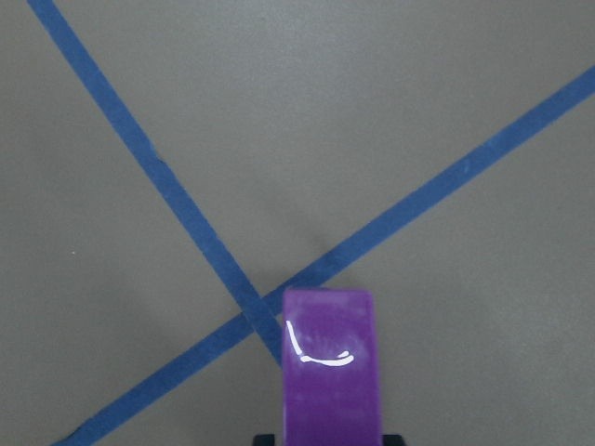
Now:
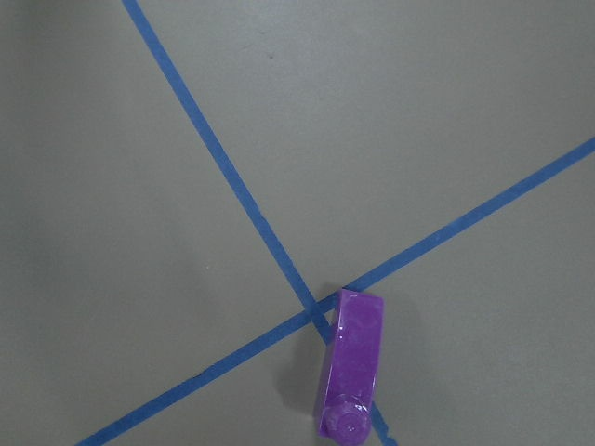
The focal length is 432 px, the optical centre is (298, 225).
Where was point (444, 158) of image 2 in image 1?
[466, 31]
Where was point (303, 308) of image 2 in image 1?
[239, 309]
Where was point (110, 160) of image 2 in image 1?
out of view
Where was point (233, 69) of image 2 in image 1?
out of view
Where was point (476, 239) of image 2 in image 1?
[535, 165]
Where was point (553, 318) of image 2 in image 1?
out of view
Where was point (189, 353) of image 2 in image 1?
[51, 400]
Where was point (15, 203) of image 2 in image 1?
out of view
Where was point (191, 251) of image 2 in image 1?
[45, 228]
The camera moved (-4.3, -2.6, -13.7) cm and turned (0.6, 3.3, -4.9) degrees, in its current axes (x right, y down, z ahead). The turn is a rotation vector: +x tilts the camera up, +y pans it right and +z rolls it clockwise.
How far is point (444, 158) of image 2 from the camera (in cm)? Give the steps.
In image 1: (466, 31)
Lens distortion: small
Without the rotation = (466, 31) rotated by (-0.6, -3.3, 4.9) degrees = (453, 54)
Disparity in y = 54 - 158 = -104 px
Pixels from centre = 54 - 225 = -171 px
Depth = (focal length · move down - pixels from centre · move ahead) / disparity = (432 · (-2.6) - (-171) · (-13.7)) / (-104) = (-1123.2 - 2342.7) / (-104) = -3465.9 / (-104) = 33.3 cm
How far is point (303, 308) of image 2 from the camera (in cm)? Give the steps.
In image 1: (239, 309)
Lens distortion: small
Without the rotation = (239, 309) rotated by (-0.6, -3.3, 4.9) degrees = (206, 308)
Disparity in x = 206 - 303 = -97 px
Pixels from centre = 206 - 298 = -92 px
Depth = (focal length · move right - pixels from centre · move ahead) / disparity = (432 · (-4.3) - (-92) · (-13.7)) / (-97) = (-1857.6 - 1260.4) / (-97) = -3118 / (-97) = 32.1 cm
